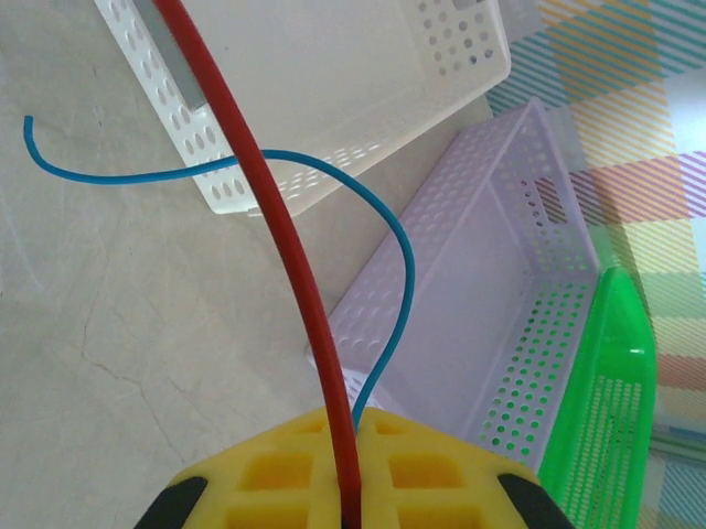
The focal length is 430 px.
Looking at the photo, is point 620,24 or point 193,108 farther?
point 620,24

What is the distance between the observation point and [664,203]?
50.2 centimetres

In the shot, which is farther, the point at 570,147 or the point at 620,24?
the point at 570,147

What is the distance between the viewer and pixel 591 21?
0.42m

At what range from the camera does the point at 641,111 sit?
17.63 inches

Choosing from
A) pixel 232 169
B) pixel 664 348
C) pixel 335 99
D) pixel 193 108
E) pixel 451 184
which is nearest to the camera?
pixel 193 108

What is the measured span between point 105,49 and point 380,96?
0.718 ft

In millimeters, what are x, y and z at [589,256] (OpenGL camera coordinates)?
(289, 12, -511)

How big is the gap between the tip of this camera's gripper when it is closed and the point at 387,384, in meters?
0.30

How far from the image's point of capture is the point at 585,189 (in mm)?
543

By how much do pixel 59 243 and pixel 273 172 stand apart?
13.9cm

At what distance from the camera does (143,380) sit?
0.25 m

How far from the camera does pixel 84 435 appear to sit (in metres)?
0.23

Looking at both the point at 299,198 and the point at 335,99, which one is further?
the point at 335,99

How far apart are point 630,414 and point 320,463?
2.371 feet

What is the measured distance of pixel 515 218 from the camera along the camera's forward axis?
52.7 cm

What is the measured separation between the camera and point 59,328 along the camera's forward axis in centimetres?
22.1

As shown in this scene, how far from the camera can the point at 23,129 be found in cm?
21.1

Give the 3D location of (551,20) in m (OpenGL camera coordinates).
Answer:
(0.207, 0.249, -0.434)

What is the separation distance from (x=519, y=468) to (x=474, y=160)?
14.14 inches

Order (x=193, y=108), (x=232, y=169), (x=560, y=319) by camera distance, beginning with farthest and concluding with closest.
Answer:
(x=560, y=319) → (x=232, y=169) → (x=193, y=108)

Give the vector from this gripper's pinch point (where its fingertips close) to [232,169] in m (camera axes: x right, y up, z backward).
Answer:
(-0.060, 0.086, -0.132)

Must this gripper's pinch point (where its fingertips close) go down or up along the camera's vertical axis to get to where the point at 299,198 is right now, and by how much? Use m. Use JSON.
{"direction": "up", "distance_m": 0.071}

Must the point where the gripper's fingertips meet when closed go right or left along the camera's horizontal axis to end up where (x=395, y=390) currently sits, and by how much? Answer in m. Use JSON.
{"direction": "right", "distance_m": 0.043}

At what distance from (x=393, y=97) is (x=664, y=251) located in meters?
0.41

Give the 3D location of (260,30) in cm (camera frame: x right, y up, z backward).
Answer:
(-6.0, 16.5, -30.0)

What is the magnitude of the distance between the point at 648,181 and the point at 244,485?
57.7 cm
